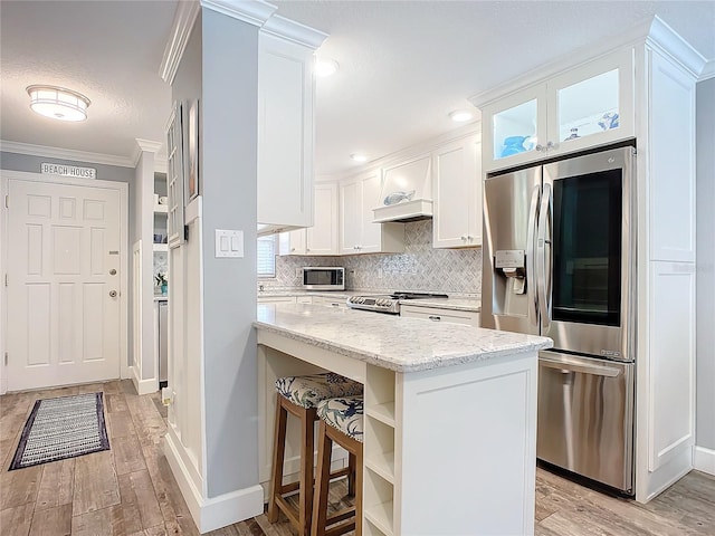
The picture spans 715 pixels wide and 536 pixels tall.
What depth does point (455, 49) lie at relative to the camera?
226 cm

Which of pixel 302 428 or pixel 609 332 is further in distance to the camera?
pixel 609 332

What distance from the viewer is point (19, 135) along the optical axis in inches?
144

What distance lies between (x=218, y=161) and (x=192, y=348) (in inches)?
34.2

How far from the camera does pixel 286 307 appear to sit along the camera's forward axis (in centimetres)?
265

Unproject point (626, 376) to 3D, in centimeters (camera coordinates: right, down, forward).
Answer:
(132, 54, 210)

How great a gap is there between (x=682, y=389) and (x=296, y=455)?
6.91 feet

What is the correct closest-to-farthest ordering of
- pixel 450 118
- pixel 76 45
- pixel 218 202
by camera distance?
pixel 218 202 → pixel 76 45 → pixel 450 118

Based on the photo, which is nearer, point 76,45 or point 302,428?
point 302,428

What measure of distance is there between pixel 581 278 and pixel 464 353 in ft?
4.53

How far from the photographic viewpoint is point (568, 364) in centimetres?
228

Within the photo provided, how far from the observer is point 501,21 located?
201 centimetres

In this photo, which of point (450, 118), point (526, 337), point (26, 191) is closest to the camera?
point (526, 337)

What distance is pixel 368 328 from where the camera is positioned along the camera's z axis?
66.6 inches

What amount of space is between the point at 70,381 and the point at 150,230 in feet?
5.57

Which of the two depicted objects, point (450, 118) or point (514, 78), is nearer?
point (514, 78)

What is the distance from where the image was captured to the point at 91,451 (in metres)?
2.64

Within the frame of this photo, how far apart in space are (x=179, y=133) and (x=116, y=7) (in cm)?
58

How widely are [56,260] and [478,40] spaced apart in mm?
4173

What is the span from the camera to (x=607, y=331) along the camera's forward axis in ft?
7.06

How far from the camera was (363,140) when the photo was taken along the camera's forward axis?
3.84 metres

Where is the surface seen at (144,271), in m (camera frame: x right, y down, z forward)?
(-1.99, 0.04, 3.97)

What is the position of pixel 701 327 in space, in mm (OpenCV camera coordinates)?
(1943, 338, 2406)
